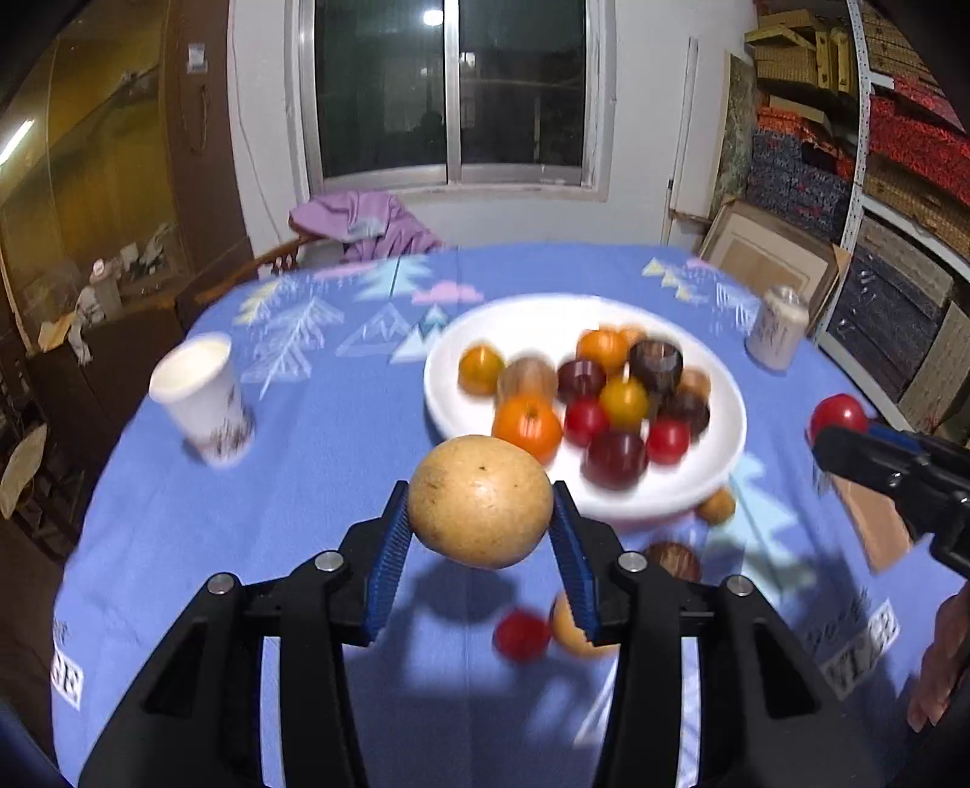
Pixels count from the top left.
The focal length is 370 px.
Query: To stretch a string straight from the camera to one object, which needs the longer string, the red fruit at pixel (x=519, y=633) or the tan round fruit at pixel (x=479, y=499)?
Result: The red fruit
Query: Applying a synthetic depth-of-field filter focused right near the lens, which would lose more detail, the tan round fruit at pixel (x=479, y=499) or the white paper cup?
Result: The white paper cup
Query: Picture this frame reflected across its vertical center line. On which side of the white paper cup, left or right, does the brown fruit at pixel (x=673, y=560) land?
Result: Left
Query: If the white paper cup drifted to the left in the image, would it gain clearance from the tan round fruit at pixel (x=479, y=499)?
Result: Yes
